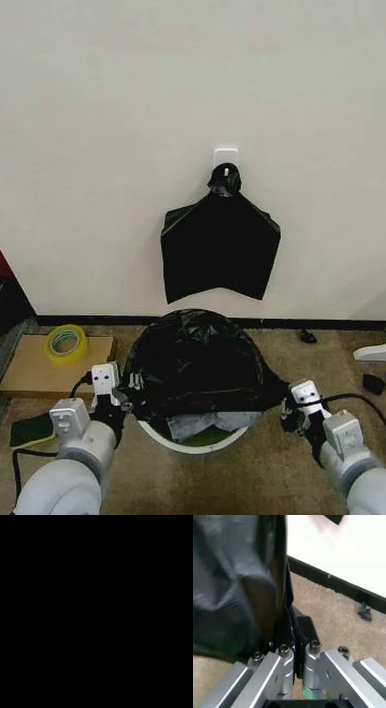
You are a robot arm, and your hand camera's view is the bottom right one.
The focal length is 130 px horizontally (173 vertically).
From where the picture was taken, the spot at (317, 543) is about 44.3 centimetres away.
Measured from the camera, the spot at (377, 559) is 41.2 centimetres away.
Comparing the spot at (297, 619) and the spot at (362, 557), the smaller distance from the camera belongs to the spot at (297, 619).
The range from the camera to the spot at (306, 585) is 53.3 centimetres.
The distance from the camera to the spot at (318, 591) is 52.7 centimetres.
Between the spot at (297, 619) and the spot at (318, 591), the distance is 42.6 centimetres.
